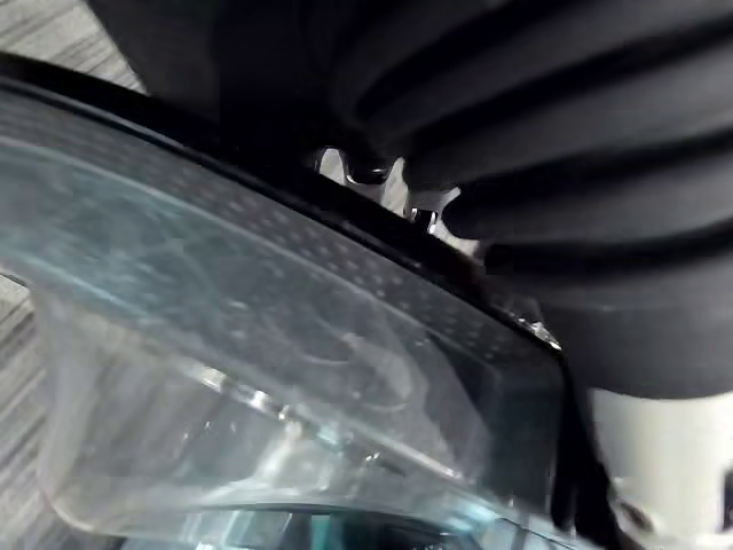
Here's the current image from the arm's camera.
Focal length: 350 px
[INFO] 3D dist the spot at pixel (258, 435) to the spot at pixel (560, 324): 5.3 in
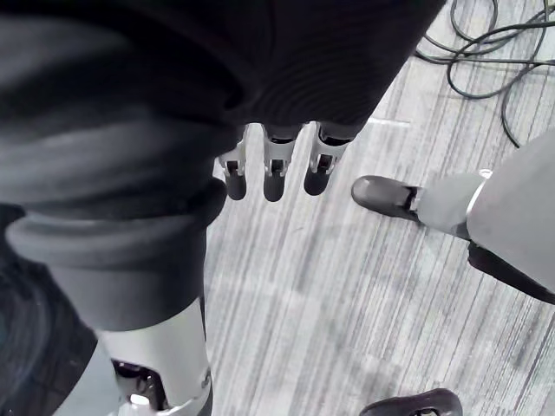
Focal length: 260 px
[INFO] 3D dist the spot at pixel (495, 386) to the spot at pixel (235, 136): 27.9 in
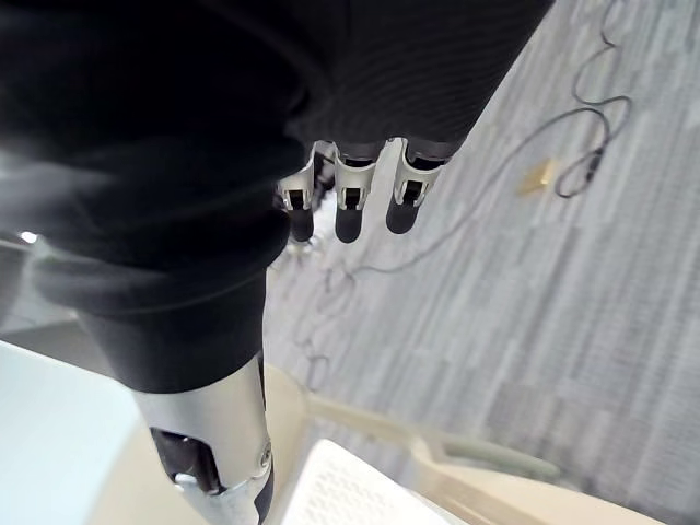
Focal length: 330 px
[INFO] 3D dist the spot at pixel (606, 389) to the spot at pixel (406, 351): 24.2 in
